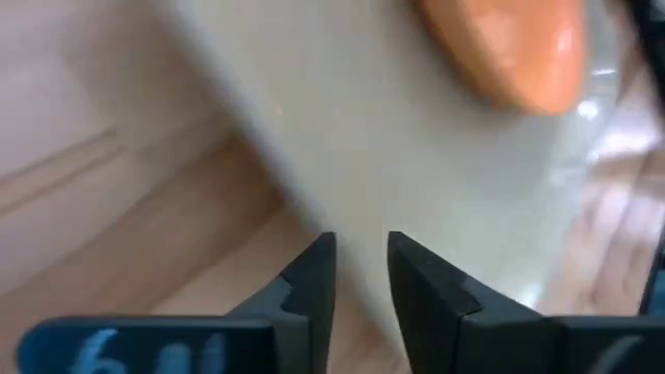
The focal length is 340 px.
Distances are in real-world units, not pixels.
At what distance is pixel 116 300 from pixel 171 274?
2.0cm

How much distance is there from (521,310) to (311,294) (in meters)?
0.039

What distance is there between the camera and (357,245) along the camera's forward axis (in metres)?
0.186

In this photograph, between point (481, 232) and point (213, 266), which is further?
point (481, 232)

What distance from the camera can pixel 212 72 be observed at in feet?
0.506

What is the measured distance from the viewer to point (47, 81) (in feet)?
0.400

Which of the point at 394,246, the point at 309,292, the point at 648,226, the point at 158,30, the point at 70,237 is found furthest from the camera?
the point at 648,226

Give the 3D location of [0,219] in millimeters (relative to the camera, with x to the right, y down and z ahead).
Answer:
(-111, 10, 111)

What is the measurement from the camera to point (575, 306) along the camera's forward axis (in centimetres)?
31.5

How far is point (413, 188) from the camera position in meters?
0.213

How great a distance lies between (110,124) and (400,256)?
12.2 cm

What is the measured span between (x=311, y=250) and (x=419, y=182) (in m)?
0.142

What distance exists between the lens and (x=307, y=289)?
0.067m

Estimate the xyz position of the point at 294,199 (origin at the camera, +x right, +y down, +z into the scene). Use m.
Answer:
(-0.020, 0.005, 0.170)

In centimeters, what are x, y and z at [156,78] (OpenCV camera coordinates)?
(-7.6, -4.7, 14.1)

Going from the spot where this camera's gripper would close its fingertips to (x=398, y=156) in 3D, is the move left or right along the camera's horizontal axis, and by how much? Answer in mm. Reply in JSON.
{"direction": "right", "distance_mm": 29}

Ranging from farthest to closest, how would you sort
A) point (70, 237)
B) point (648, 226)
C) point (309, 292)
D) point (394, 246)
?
point (648, 226) > point (70, 237) > point (394, 246) > point (309, 292)

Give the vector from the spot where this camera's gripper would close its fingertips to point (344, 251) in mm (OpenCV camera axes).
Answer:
(-5, 14, 71)

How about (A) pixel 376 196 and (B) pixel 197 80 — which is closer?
(B) pixel 197 80

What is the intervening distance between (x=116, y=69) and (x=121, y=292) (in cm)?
8.8

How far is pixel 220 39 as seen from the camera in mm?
157

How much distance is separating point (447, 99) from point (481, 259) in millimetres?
115

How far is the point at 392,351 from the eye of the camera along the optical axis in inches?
7.47

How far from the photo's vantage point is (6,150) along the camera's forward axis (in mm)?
114

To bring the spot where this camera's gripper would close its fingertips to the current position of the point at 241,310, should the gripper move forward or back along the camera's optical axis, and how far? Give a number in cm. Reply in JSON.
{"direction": "back", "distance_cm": 5.0}

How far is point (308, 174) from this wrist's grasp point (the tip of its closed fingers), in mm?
75
